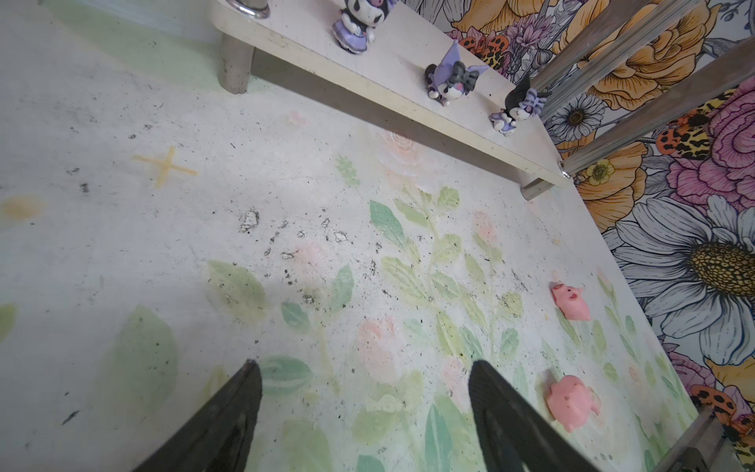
jaws-to-tiny pink plastic pig at pixel (570,400) translation:
right: 19.3 cm / down: 16.0 cm / forward: 9.1 cm
the lavender toy at pixel (452,79) sideways correction:
right: 8.0 cm
wrist image vertical delta from the gripper axis to the lavender toy at pixel (452,79):
up: 9.2 cm
